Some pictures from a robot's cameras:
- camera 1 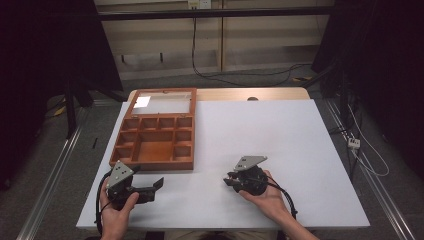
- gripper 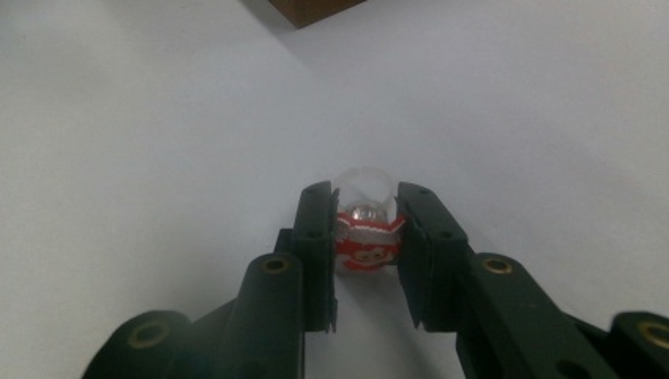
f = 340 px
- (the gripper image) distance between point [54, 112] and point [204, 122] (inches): 3
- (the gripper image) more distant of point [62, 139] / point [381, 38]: point [381, 38]
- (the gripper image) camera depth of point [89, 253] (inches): 5
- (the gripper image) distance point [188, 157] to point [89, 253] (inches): 2
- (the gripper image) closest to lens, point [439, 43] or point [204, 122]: point [204, 122]
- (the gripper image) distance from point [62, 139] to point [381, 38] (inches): 6
